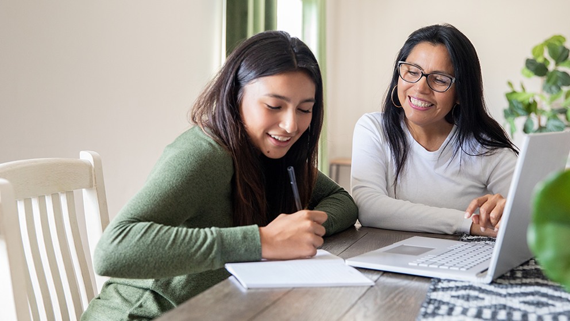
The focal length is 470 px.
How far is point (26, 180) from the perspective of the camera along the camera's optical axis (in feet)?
3.07

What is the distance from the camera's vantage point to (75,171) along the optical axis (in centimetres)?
107

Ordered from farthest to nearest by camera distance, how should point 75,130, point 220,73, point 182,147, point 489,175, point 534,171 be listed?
point 75,130 > point 489,175 > point 220,73 > point 182,147 > point 534,171

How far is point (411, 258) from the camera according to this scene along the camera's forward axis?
0.84m

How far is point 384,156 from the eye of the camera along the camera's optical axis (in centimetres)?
151

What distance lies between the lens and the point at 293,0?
3.78 metres

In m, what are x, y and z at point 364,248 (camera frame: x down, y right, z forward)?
(0.18, 0.16, 0.98)

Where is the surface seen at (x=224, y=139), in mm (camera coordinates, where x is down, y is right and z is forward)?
(-45, -130, 1003)

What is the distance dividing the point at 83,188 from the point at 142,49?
3.90 feet

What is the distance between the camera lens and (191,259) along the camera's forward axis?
76 centimetres

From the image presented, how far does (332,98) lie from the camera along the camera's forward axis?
14.8 feet

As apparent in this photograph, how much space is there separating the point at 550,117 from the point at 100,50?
309cm

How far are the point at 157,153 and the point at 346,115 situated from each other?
2.61m

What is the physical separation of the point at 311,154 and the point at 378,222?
10.1 inches

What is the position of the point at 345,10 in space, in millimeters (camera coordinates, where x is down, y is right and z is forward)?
(-1433, 575, 4492)

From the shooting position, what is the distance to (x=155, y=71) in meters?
2.23

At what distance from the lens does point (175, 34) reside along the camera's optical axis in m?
2.36

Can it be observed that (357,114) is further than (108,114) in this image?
Yes

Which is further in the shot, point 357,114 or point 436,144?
point 357,114

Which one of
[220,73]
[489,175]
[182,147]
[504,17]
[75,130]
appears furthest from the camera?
[504,17]

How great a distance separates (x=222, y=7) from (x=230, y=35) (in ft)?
0.63

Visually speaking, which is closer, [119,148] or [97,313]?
[97,313]

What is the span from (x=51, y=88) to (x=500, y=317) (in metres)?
1.61
